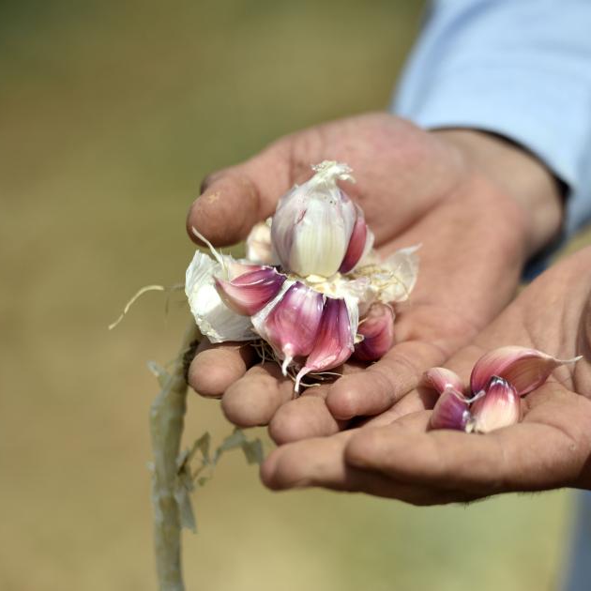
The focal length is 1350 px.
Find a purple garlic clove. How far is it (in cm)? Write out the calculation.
Position in the image: (516, 368)
Edges: (471, 372), (580, 358)
Apparent span = sqrt((580 - 471)^2 + (372 - 358)^2) = 110 px
True span ≈ 3.7 cm
Depth = focal length * true span / apparent span = 1350 * 3.7 / 110 = 45.4 cm
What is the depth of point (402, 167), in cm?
53.6
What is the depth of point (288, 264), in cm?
48.4
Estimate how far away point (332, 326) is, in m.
0.459
